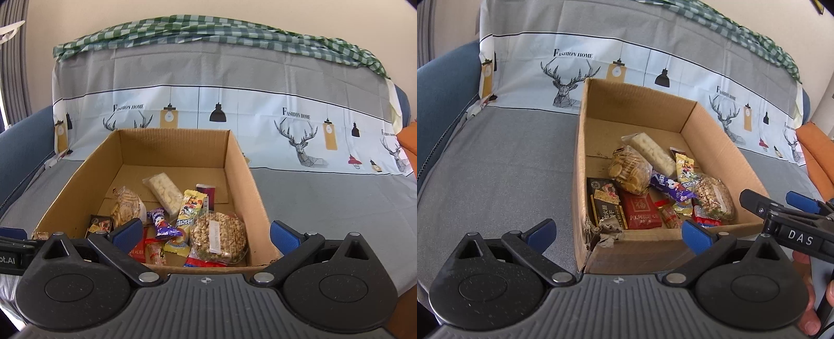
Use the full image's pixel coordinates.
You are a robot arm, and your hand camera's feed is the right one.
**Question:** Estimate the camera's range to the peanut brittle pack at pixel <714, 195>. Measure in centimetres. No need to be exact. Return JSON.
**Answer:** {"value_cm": 29}

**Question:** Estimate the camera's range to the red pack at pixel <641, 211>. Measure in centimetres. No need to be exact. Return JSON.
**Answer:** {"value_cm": 28}

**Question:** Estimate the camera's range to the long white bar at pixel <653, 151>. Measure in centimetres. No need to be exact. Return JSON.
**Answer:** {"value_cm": 37}

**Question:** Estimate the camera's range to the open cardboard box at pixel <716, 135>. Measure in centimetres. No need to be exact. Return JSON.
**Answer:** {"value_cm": 37}

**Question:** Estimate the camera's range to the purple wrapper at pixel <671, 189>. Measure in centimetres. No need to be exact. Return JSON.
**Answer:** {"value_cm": 30}

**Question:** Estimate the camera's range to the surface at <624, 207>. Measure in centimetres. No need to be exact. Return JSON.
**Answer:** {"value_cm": 29}

